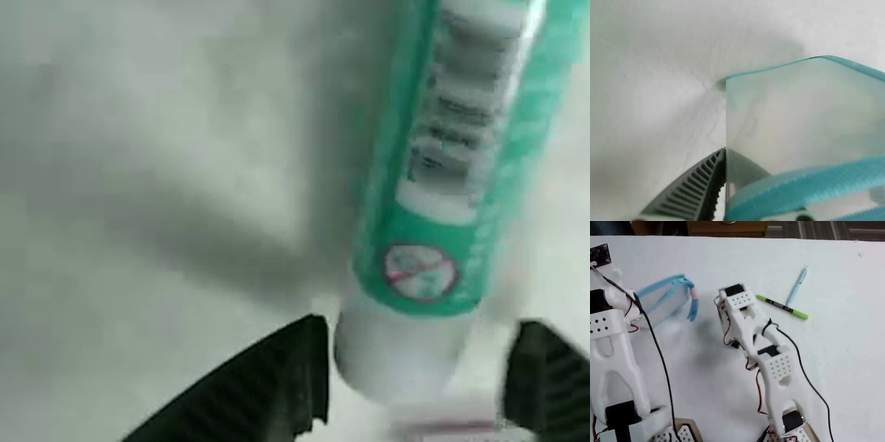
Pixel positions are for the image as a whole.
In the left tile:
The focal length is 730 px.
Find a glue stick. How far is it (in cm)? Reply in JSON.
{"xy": [469, 132], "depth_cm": 8.8}
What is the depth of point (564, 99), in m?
0.10
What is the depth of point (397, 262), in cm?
10.2
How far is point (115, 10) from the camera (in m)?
0.09
